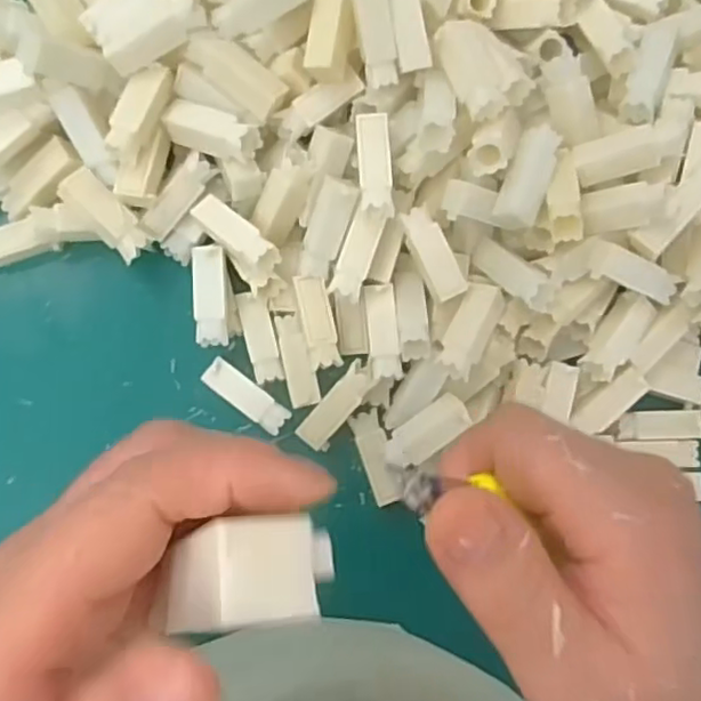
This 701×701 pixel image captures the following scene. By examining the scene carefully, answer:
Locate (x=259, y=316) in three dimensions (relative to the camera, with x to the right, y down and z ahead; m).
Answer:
(-0.059, -0.022, 0.471)

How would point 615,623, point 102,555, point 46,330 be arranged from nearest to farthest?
point 102,555
point 615,623
point 46,330

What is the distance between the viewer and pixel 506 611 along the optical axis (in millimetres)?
155

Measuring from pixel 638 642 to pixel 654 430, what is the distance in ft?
1.17

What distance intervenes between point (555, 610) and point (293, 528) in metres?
0.06

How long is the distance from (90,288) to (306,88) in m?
0.20

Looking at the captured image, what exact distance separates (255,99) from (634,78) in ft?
0.77

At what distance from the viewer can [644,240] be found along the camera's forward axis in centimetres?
44.0

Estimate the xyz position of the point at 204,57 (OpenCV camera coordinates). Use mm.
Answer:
(-87, -176, 433)

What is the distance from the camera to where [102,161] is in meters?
0.45

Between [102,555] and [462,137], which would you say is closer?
[102,555]

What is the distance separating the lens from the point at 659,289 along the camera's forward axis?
458 mm

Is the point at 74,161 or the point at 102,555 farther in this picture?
the point at 74,161

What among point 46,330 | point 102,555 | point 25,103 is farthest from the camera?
point 46,330

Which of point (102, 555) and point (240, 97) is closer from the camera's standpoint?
point (102, 555)

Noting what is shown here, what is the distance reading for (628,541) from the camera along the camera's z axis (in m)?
0.16

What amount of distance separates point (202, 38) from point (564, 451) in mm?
366

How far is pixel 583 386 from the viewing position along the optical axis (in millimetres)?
478

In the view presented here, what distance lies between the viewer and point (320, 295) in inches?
17.97

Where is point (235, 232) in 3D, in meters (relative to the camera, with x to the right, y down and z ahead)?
(-0.071, -0.074, 0.449)

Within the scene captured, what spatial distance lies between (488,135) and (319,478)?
0.34 metres

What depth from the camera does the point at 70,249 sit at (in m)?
0.49

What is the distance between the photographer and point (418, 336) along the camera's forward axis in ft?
1.47
